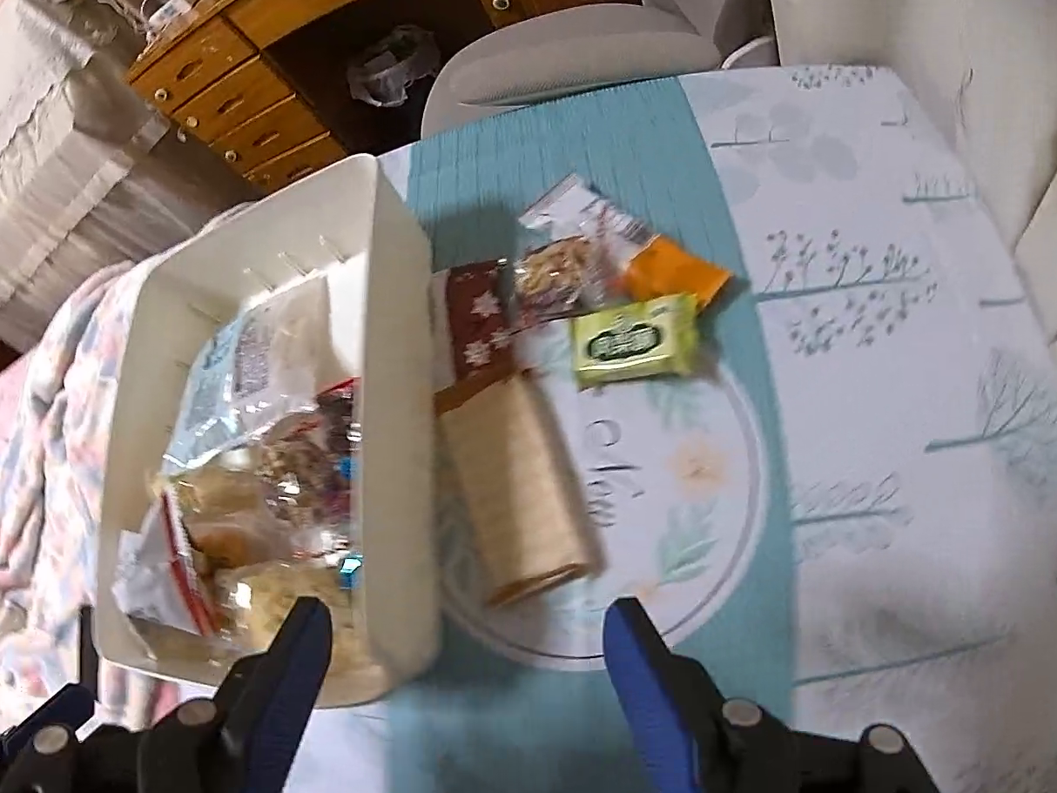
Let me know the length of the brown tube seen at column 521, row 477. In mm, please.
114 millimetres

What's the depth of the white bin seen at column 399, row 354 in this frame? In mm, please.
282 millimetres

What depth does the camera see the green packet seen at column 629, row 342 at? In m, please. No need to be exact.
0.26 metres

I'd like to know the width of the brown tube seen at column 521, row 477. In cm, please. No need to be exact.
6 centimetres

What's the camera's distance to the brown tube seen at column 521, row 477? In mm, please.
280 millimetres

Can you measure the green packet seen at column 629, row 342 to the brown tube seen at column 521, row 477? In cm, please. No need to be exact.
9 centimetres

